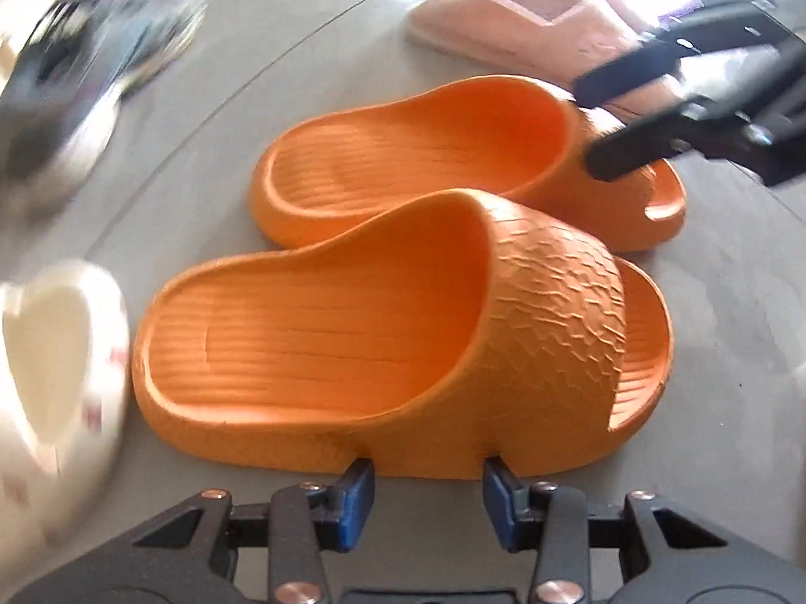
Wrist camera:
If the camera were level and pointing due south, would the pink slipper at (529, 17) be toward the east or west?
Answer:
West
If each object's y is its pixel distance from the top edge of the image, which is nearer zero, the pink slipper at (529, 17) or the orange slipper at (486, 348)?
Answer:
The pink slipper
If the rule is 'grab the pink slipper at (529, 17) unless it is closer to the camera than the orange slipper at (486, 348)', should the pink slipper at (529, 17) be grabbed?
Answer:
Yes
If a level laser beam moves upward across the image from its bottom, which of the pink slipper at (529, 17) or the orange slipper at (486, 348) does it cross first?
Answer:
The orange slipper
